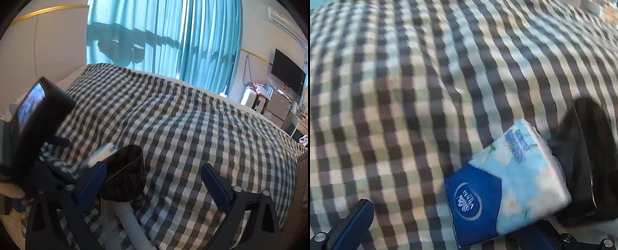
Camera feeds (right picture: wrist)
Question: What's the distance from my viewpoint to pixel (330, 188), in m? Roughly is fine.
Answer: 0.08 meters

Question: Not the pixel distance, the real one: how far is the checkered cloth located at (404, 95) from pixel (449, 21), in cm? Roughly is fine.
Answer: 9 centimeters

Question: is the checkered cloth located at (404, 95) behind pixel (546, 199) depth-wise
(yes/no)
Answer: Yes

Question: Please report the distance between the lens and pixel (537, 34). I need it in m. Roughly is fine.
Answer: 0.13 meters

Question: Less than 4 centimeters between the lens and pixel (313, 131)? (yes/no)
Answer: No

